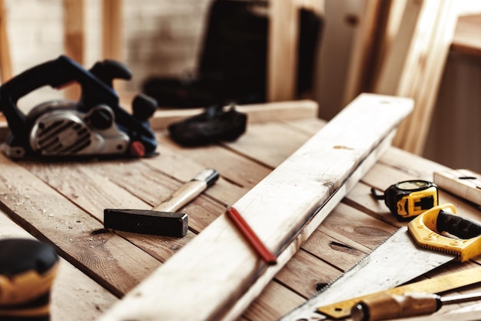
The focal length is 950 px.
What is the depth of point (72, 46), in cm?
208.9
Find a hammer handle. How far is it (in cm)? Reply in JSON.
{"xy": [188, 191], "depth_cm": 163.8}
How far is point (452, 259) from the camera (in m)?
1.427
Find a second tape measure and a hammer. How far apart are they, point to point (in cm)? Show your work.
Second tape measure: pixel (409, 198), depth ~ 155.4 cm
Hammer: pixel (162, 212), depth ~ 152.8 cm
Gap in the image plane ~ 40.2 cm
Depth gap = 155.4 - 152.8 = 2.6 cm
Total distance = sqrt(gap in the image plane**2 + depth gap**2) = sqrt(40.2**2 + 2.6**2) = 40.3 cm
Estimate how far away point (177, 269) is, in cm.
127.7
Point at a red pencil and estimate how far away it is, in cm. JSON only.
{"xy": [250, 236], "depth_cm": 135.0}
